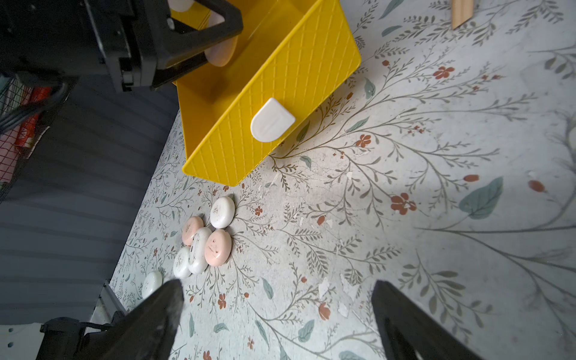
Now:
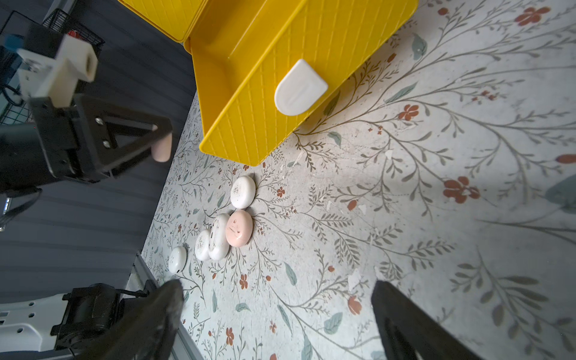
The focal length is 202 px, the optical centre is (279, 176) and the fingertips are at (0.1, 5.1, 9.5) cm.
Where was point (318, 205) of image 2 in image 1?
[292, 222]
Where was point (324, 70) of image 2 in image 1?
[292, 106]
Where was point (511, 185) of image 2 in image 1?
[436, 199]
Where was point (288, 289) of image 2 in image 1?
[265, 304]
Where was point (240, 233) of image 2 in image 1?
[218, 253]
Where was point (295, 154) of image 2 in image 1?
[271, 175]
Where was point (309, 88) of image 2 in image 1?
[279, 120]
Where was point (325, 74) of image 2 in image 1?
[293, 109]
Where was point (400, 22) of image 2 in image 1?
[350, 71]
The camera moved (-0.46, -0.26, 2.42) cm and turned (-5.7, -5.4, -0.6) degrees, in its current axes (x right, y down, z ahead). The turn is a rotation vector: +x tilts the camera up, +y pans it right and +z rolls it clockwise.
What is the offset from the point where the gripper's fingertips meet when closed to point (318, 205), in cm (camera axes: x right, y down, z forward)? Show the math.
In image 1: (292, 222)
Lens distortion: small
Corrected for the turn = (292, 222) rotated by (5.7, 5.4, 0.6) degrees = (311, 202)
Disparity in x = 311 - 318 = -7 px, too small to triangulate
Estimated depth ≈ 22.7 cm
Right of the camera ≈ 4.5 cm
Down from the camera ≈ 3.1 cm
Offset = (right, down, depth) - fingertips = (4.5, 3.1, 22.7) - (0.1, 5.1, 9.5) = (4.4, -2.0, 13.2) cm
Would the fingertips close on that exact spot? no
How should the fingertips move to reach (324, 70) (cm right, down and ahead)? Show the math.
In image 1: (292, 106)
Lens distortion: small, but non-square pixels can throw off triangulation
Estimated depth ≈ 15.6 cm
Right of the camera ≈ 3.5 cm
Down from the camera ≈ -7.6 cm
Offset = (right, down, depth) - fingertips = (3.5, -7.6, 15.6) - (0.1, 5.1, 9.5) = (3.4, -12.7, 6.1) cm
Would the fingertips close on that exact spot? no
